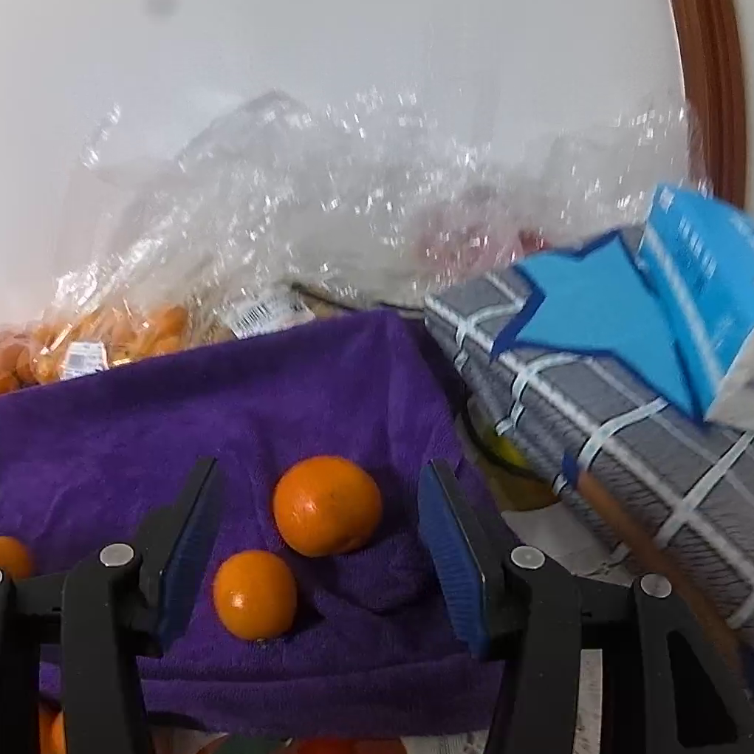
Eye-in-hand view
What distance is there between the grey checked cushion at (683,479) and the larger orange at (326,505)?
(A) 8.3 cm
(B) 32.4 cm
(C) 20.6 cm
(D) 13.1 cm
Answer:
(D) 13.1 cm
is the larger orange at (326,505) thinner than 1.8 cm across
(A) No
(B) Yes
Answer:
(A) No
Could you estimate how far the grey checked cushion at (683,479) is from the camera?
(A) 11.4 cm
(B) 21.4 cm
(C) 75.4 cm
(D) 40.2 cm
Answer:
(A) 11.4 cm
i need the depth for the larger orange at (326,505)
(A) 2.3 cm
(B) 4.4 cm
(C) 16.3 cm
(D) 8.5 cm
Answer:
(C) 16.3 cm
